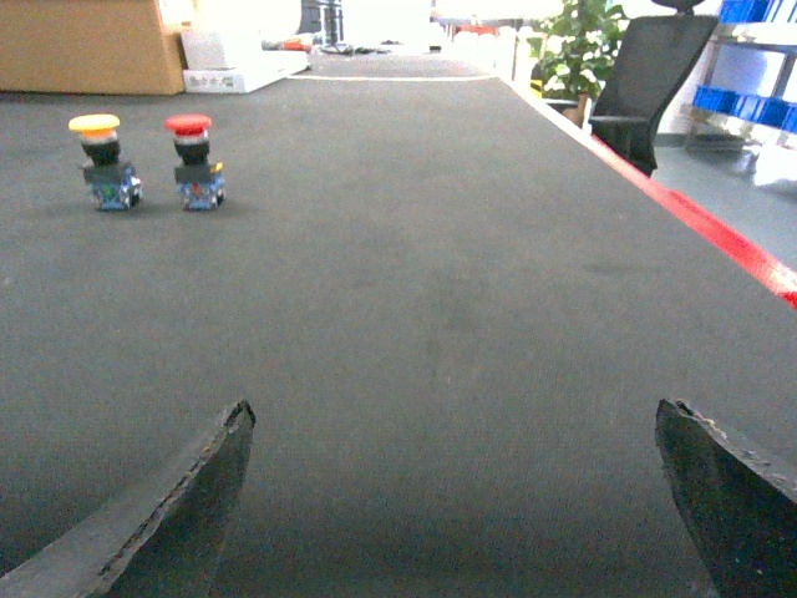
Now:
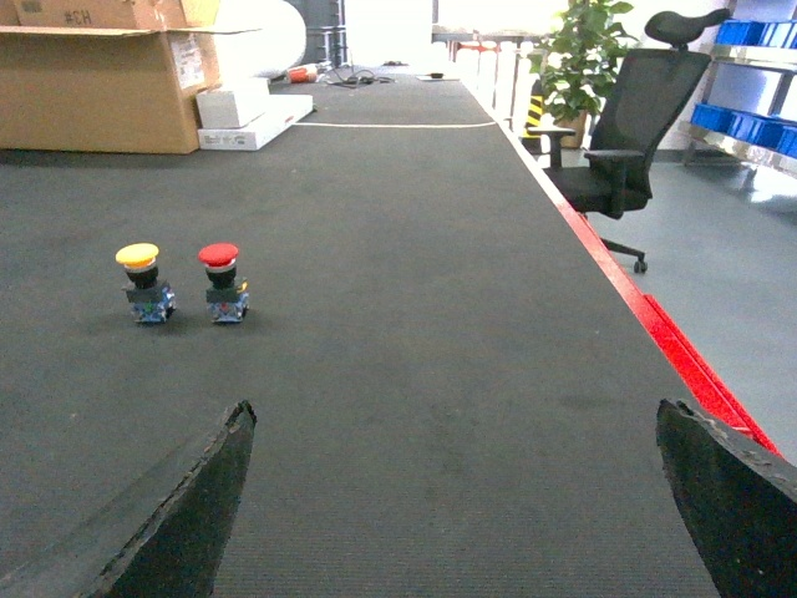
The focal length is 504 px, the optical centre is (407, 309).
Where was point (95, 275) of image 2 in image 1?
[55, 176]
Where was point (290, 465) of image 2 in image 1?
[262, 320]
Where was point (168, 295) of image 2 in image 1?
[133, 180]
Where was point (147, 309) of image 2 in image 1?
[108, 192]
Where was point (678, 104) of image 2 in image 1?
[683, 69]
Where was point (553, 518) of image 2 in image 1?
[586, 367]
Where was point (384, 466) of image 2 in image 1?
[376, 321]
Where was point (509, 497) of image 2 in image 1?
[531, 348]
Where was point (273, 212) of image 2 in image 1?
[259, 134]
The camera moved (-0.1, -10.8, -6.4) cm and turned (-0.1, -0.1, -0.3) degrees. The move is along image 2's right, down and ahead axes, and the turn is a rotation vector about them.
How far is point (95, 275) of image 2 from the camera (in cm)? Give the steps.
In image 1: (55, 176)
Lens distortion: small
With the camera's turn undone = (55, 176) rotated by (0.1, 0.1, 0.3) degrees = (57, 173)
Disparity in y = 173 - 275 = -102 px
Pixels from centre = 173 - 309 = -136 px
Depth = (focal length * move down - pixels from centre * move ahead) / disparity = (504 * (-10.8) - (-136) * (-6.4)) / (-102) = (-5443.2 - 870.4) / (-102) = -6313.6 / (-102) = 61.9 cm
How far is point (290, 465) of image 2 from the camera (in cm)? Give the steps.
In image 1: (262, 320)
Lens distortion: small
With the camera's turn undone = (262, 320) rotated by (0.1, 0.1, 0.3) degrees = (263, 318)
Disparity in y = 318 - 465 = -147 px
Pixels from centre = 318 - 309 = 9 px
Depth = (focal length * move down - pixels from centre * move ahead) / disparity = (504 * (-10.8) - 9 * (-6.4)) / (-147) = (-5443.2 - (-57.6)) / (-147) = -5385.6 / (-147) = 36.6 cm
